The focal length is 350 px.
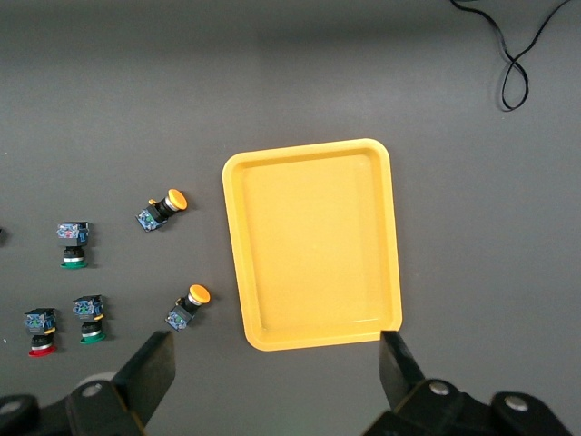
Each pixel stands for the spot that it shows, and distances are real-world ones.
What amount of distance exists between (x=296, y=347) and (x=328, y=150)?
0.332 metres

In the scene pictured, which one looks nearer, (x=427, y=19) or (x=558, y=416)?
(x=427, y=19)

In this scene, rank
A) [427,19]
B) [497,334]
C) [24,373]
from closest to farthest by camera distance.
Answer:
1. [427,19]
2. [497,334]
3. [24,373]

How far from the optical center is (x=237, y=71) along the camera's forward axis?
1.863 feet

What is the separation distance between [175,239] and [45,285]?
259 mm

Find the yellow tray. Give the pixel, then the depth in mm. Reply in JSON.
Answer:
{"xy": [238, 255], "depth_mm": 576}

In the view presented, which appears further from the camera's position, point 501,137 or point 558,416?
point 558,416

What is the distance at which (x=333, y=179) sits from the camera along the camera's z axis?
0.582 meters

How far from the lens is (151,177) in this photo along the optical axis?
597 millimetres

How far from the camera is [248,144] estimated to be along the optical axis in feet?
1.911

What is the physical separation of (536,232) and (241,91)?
54.5 cm

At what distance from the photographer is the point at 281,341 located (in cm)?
59.5

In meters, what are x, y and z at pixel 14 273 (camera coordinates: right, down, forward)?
(-0.502, 0.098, 0.628)

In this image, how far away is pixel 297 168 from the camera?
58.1cm

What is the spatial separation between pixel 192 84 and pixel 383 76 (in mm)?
309

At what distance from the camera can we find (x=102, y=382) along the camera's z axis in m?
0.110

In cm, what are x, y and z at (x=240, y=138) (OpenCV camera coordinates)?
(-8.8, -13.4, 58.2)

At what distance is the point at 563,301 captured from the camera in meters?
0.598
